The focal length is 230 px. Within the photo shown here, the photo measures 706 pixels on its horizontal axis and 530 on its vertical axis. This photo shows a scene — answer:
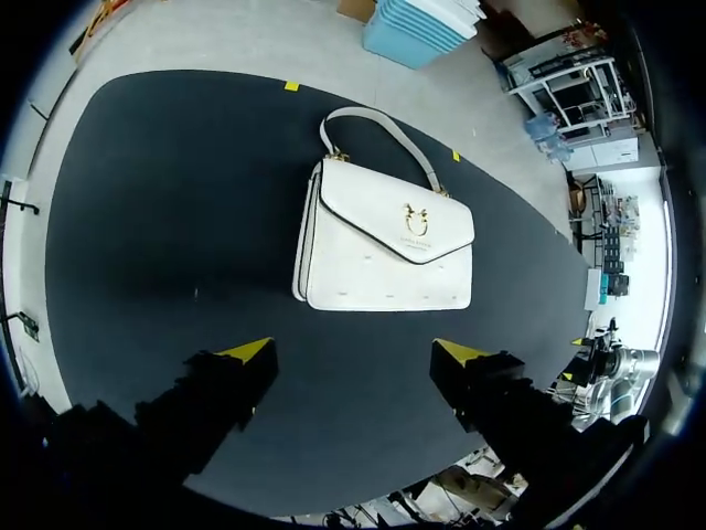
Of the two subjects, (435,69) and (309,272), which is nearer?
(309,272)

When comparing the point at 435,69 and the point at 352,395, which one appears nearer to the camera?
the point at 352,395

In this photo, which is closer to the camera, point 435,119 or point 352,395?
point 352,395

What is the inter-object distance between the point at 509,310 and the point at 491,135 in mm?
2088

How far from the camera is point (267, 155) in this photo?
0.216 meters

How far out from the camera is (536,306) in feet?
1.589

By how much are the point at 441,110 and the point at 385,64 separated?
1.790 feet

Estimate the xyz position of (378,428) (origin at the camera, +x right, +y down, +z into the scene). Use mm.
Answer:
(39, 247, 282)

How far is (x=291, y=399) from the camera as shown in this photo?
0.232 metres

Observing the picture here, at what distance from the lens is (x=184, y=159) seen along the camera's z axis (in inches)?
7.04

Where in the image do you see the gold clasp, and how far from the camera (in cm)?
[416, 219], 21.8 cm

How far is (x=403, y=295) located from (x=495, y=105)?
286.9 cm

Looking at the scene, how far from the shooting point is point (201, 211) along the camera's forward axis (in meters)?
0.191

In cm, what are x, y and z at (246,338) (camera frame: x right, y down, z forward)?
(-10.8, 7.7, 21.3)

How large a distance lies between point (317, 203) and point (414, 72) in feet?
6.109

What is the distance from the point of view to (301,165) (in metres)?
0.232

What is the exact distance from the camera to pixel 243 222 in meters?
0.210

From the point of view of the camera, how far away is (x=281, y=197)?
8.86 inches
